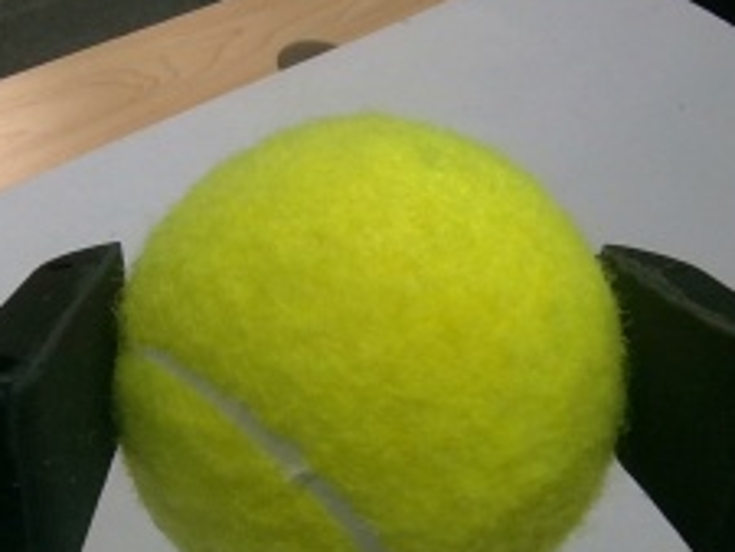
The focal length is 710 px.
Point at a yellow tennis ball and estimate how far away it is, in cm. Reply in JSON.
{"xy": [370, 370], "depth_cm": 8.0}
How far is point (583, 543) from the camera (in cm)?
25.4
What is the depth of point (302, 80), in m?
0.381
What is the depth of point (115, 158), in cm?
33.5
